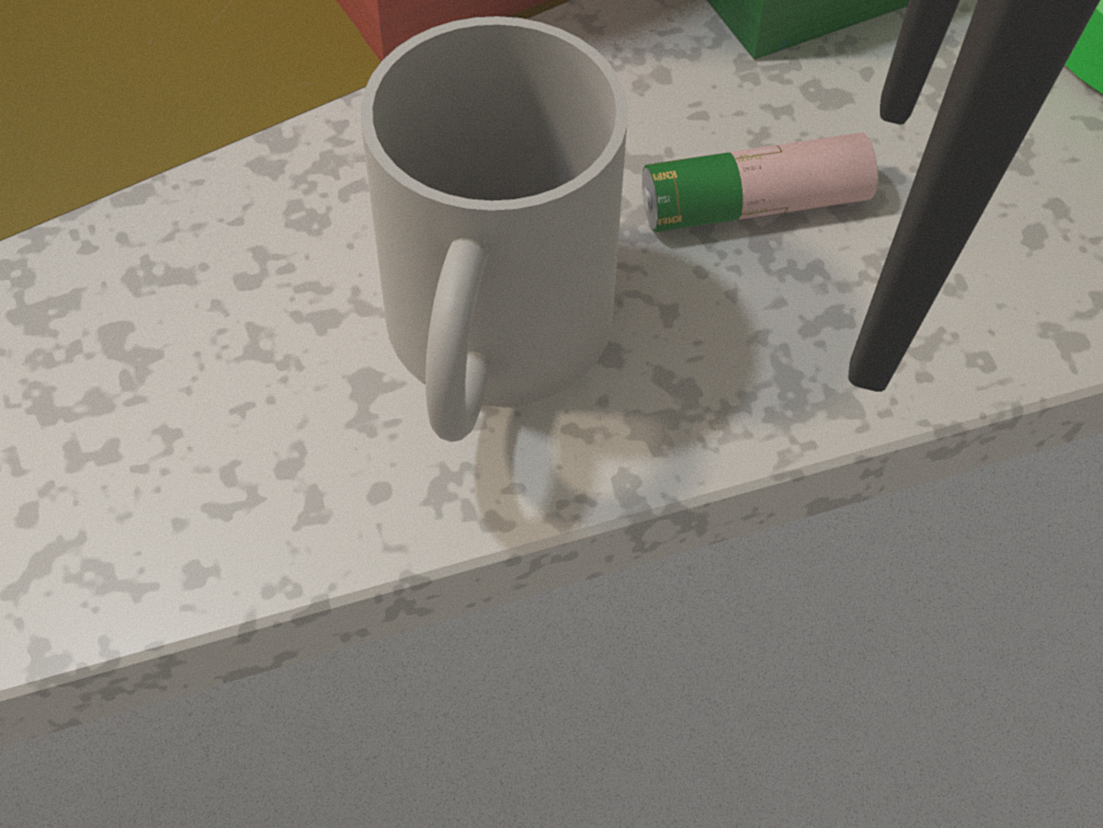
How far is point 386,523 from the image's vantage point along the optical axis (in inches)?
16.72

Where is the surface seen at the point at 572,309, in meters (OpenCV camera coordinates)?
(0.006, -0.028, 0.420)

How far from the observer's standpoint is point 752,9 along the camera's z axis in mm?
514

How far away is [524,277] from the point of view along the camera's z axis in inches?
15.72

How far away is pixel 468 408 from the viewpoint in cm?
41.1

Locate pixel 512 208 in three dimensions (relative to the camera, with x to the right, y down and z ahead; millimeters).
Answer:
(-9, -50, 377)

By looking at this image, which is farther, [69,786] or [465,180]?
[69,786]

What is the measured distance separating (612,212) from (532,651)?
3.272 ft

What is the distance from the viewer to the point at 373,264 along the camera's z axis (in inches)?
18.71

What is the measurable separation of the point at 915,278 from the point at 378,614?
0.250m

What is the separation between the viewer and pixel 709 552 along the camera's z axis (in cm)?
142.6

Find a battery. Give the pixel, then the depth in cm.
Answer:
(759, 181), 47.1 cm

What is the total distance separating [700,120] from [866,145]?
0.198 ft

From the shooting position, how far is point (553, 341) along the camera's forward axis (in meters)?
0.427

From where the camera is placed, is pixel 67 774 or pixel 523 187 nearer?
pixel 523 187

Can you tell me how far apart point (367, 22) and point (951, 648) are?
39.82 inches

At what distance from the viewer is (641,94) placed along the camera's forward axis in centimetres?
51.7

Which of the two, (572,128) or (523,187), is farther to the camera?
(523,187)
